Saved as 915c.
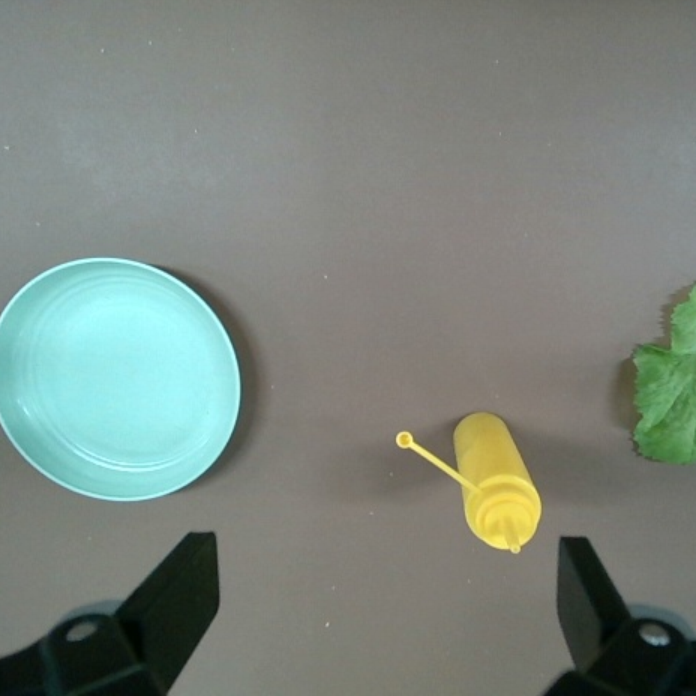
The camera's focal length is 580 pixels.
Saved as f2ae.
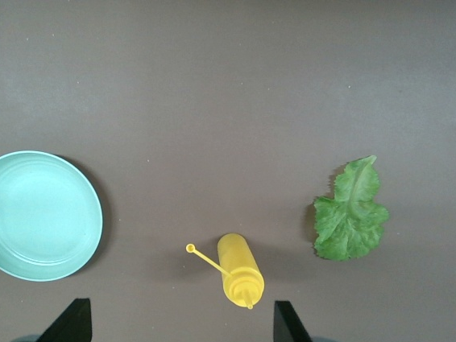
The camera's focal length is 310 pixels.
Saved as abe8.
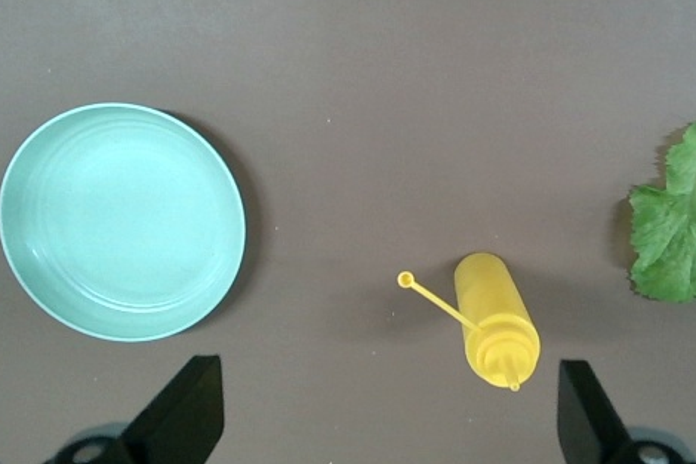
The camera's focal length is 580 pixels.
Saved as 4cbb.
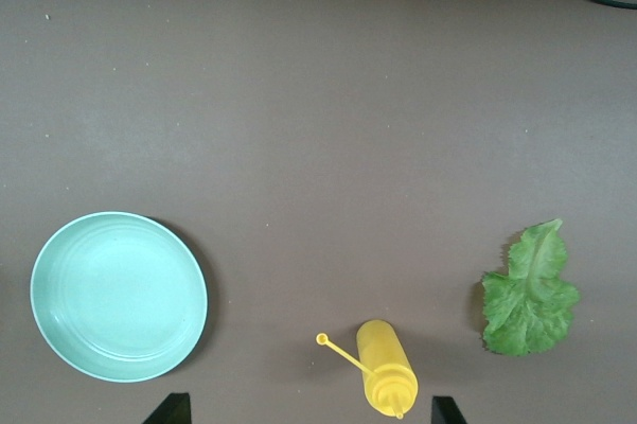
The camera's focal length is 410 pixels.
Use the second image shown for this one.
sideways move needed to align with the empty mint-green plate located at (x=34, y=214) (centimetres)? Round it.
25 centimeters to the left
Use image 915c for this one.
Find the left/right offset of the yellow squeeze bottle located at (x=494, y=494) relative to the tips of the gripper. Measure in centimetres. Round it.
5 centimeters to the right
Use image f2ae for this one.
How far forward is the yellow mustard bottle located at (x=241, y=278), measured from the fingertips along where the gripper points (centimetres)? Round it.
approx. 18 centimeters
